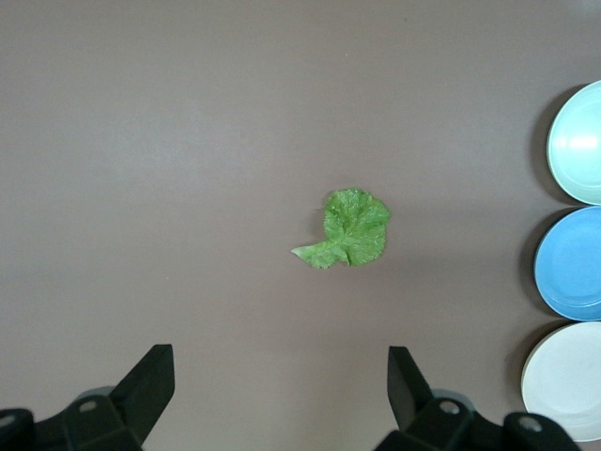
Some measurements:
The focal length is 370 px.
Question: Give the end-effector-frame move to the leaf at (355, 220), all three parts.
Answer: Right 3.7 inches; up 1.5 inches; forward 17.1 inches.

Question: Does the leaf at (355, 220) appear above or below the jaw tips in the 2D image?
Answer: Above.

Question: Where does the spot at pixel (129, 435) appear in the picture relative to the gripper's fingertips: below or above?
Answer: Below.

